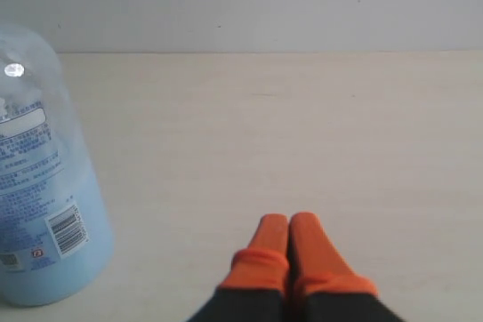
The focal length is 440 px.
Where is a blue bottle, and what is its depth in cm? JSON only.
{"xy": [40, 187], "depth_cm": 26.6}
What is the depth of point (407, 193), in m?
0.41
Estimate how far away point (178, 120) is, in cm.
52.3
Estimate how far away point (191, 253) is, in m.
0.35
